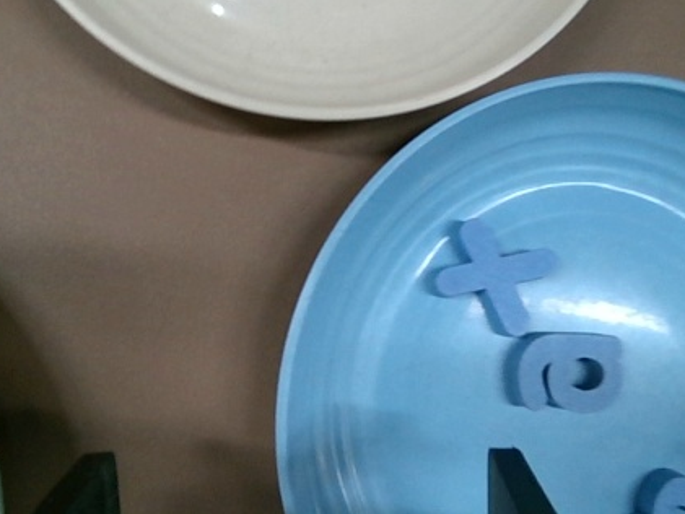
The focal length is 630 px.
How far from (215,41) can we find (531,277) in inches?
4.86

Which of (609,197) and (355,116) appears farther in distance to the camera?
(609,197)

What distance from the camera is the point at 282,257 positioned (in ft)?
0.65

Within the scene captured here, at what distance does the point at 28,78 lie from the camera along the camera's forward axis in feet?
0.64

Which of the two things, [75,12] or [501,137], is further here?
[501,137]

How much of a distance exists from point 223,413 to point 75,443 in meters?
0.04

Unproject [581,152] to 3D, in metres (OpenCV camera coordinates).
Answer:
(0.077, -0.034, 0.200)

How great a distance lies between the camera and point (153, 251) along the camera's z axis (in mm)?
196

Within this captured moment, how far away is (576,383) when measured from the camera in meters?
0.20

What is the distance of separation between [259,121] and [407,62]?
51 millimetres

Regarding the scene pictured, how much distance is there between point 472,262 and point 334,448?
0.07 meters

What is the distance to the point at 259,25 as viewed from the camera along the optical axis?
0.649 feet

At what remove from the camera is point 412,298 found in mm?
196

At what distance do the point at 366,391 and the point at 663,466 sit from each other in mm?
100

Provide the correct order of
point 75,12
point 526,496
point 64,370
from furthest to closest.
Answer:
point 64,370 → point 75,12 → point 526,496

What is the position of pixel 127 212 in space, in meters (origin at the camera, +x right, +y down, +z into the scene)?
(-0.067, -0.014, 0.196)

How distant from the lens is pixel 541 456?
0.20 metres

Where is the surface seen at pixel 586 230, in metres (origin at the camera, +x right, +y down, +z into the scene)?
(0.080, -0.009, 0.204)

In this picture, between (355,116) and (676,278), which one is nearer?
(355,116)

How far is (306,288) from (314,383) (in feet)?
0.10

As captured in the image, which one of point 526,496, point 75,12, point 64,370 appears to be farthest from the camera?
point 64,370

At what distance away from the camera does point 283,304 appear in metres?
0.20

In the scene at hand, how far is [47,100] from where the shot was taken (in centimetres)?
19.6
